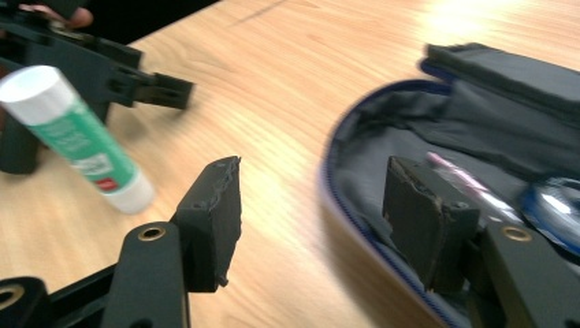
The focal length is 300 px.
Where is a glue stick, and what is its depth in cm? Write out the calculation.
Position in the image: (74, 137)
Edge pixels: (61, 155), (98, 119)
Size in the image = √((98 − 61)² + (155 − 119)²) = 52 px
Real size ≈ 2.5 cm
Depth = focal length × real size ÷ size in the image = 300 × 2.5 ÷ 52 = 14.4 cm
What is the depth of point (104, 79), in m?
0.19
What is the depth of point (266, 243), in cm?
17.1
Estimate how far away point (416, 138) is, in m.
0.20
